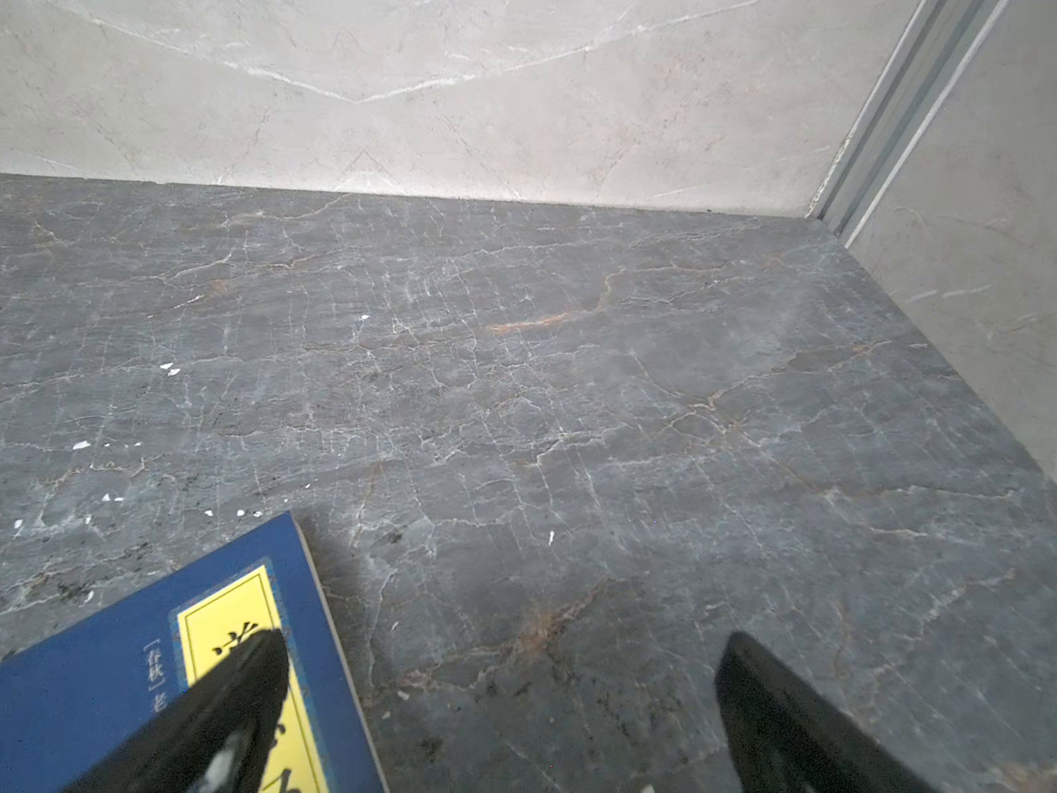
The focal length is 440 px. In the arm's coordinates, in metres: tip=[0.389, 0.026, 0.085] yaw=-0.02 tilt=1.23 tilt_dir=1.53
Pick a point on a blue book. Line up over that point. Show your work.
Blue book: at (22, 728)
Going straight down, the gripper lands at: (496, 722)
Gap right in the picture ≈ -0.144 m
Gap up in the picture ≈ -0.003 m
Picture right, in the arm's axes = (cos(yaw), sin(yaw)) = (cos(-0.02), sin(-0.02)) = (1.000, -0.020)
Picture up, in the arm's axes = (-sin(yaw), cos(yaw)) = (0.020, 1.000)
Move = gap right * picture right + gap up * picture up = -0.144 * (1.000, -0.020) + (-0.003) * (0.020, 1.000) = (-0.144, 0.000) m
Goal = tip + move = (0.389, 0.026) + (-0.144, 0.000) = (0.245, 0.026) m
Length of the move = sqrt((-0.144)^2 + 0.000^2) = 0.144 m
Lined up before moving (within 0.02 m)? 0.144 >= 0.02, so no
